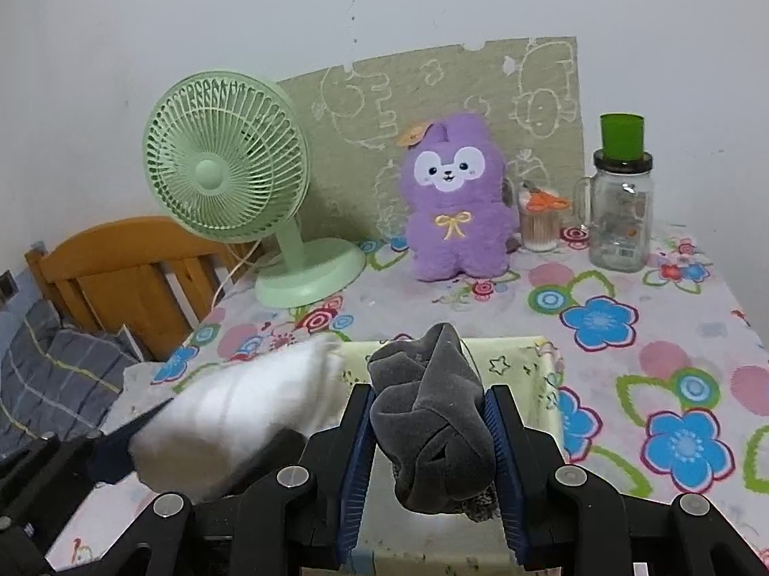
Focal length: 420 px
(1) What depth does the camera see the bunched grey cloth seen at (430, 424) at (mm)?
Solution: Roughly 98 millimeters from the viewpoint.
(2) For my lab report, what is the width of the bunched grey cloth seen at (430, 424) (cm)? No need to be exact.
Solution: Just about 3 centimeters.
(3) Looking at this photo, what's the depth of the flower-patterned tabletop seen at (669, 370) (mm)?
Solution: Its depth is about 330 millimeters.
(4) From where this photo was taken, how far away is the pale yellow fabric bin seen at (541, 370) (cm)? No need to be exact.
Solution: Roughly 24 centimeters.
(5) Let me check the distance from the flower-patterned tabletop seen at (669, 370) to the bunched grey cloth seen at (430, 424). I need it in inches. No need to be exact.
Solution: Around 13 inches, point to point.
